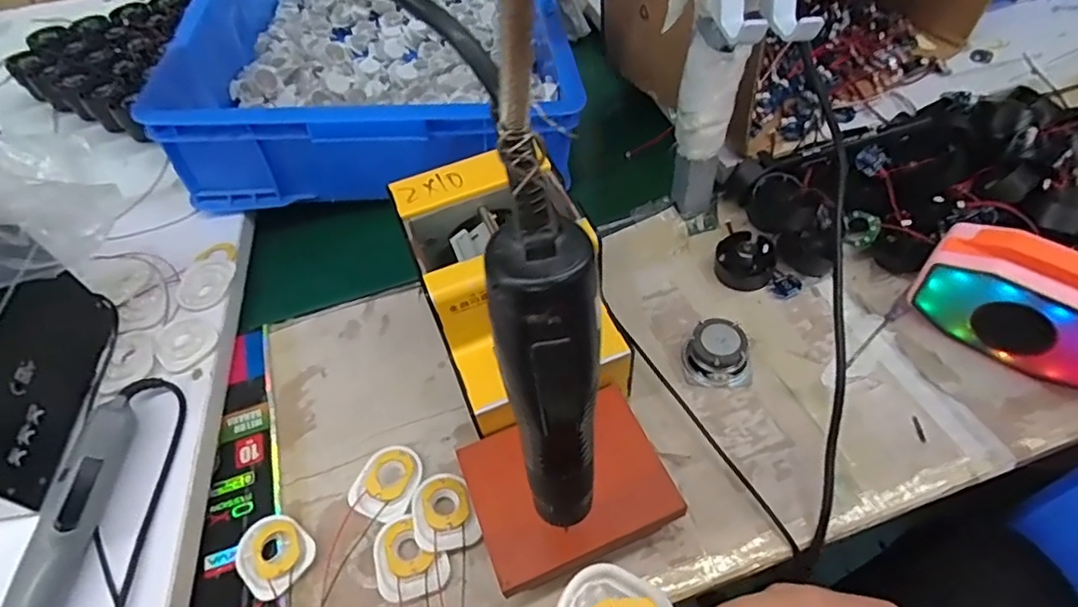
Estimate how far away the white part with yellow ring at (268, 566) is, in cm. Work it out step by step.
Edge pixels: (244, 583), (301, 526)
Actual size: about 6.0 cm
Size in the image = sqrt((301 - 244)^2 + (583 - 526)^2) = 81 px
Focal length: about 590 px
Depth = focal length * actual size / size in the image = 590 * 6.0 / 81 = 43.7 cm
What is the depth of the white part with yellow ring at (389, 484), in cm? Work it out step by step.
Edge pixels: (406, 446), (369, 518)
Actual size: about 6.4 cm
Size in the image = sqrt((406 - 369)^2 + (518 - 446)^2) = 81 px
Depth = focal length * actual size / size in the image = 590 * 6.4 / 81 = 46.6 cm
